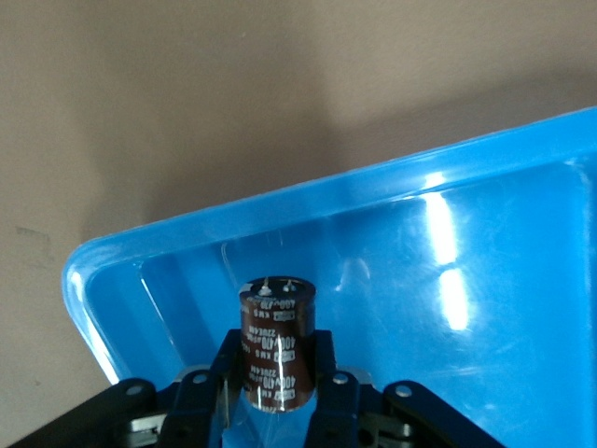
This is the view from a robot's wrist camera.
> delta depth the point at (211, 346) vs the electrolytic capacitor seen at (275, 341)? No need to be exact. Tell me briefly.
I'd say 8 cm.
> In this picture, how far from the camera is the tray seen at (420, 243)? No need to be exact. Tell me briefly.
That's 16 cm.
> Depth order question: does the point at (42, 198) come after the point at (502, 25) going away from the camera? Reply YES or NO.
YES.
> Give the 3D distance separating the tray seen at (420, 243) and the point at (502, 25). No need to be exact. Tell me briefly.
roughly 9 cm
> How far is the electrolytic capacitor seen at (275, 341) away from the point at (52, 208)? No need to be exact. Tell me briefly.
They're about 14 cm apart.
